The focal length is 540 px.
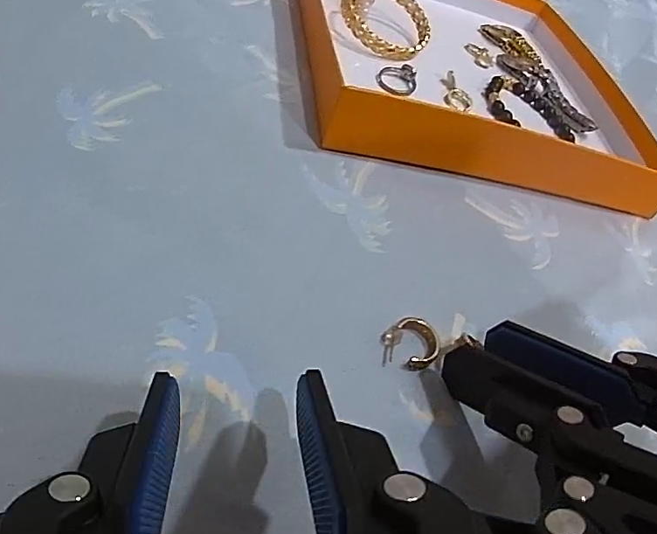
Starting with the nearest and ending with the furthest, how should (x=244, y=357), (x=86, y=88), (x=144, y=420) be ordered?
1. (x=144, y=420)
2. (x=244, y=357)
3. (x=86, y=88)

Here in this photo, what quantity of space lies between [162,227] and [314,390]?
86 millimetres

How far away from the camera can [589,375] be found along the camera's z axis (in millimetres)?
145

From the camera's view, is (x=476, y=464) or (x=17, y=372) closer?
(x=17, y=372)

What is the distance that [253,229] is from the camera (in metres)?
0.182

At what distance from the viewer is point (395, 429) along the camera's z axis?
0.503 feet

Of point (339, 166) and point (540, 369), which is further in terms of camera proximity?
point (339, 166)

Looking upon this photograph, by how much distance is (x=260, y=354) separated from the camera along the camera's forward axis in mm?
155

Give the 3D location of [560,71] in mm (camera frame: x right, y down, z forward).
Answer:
(179, -142, 358)

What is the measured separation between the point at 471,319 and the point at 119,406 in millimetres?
122

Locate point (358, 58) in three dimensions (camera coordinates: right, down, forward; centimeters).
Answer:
(1.9, -11.1, 27.4)

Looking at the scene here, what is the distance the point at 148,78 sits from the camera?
0.217m

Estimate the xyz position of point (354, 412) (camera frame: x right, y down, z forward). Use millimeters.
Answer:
(8, 42, 153)

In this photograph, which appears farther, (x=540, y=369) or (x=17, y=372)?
(x=540, y=369)

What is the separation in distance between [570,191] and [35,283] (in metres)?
0.239

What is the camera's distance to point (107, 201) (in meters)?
0.170

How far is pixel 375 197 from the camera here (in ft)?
0.690

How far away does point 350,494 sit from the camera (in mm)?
82

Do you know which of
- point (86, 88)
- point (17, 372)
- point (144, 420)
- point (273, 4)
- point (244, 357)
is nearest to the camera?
point (144, 420)

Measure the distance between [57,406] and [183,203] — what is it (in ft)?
0.274

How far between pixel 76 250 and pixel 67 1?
0.578ft

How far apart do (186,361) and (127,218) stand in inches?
2.20

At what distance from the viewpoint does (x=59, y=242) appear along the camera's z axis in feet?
0.507
